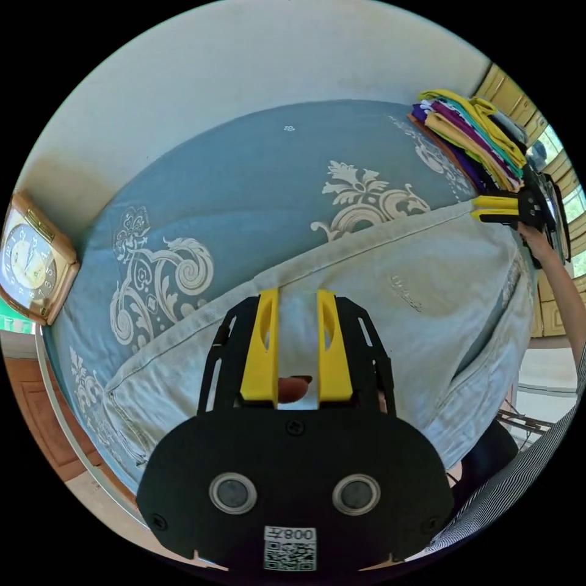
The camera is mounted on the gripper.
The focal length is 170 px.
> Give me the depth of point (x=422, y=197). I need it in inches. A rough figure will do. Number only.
11
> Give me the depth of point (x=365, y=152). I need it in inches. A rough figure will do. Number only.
12
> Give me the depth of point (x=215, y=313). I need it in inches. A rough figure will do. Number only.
10
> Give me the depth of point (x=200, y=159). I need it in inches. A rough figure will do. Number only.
11
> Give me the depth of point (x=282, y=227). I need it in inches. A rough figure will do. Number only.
11
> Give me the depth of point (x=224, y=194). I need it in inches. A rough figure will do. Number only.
11
